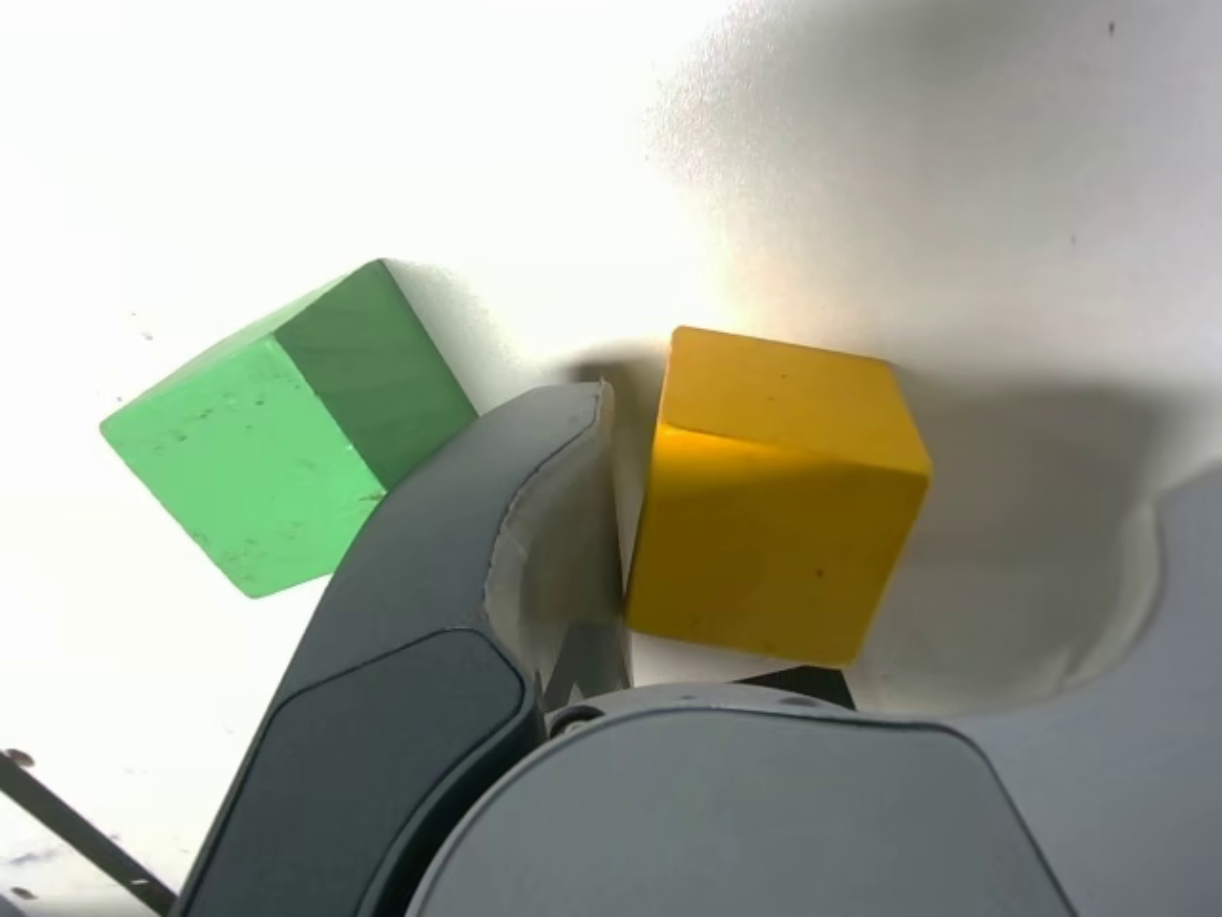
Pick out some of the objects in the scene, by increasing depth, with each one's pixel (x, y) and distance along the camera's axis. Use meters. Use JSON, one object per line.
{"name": "yellow cube", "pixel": [787, 484], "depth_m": 0.106}
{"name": "green cube", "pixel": [273, 446], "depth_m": 0.116}

